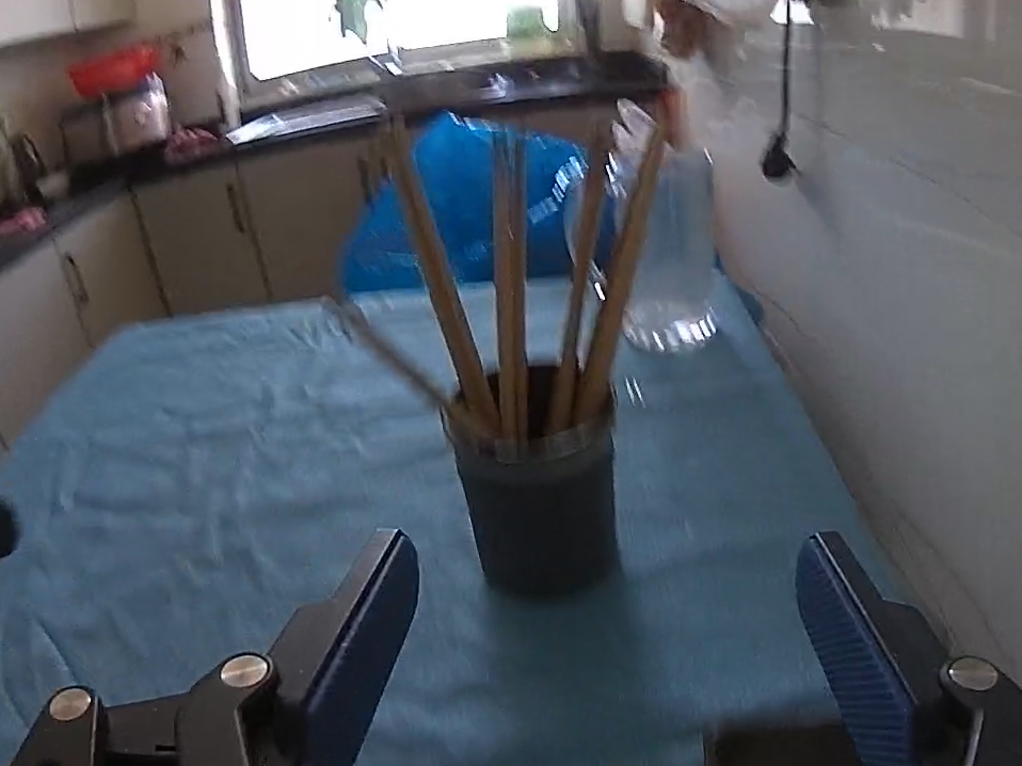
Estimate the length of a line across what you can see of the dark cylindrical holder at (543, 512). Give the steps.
Physical span: about 6.8 cm
Edges: (470, 514), (613, 495)
Apparent span = sqrt((613 - 470)^2 + (514 - 495)^2) = 144 px
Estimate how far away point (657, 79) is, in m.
1.449
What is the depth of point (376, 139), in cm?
141.3
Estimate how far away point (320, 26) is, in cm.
179.7
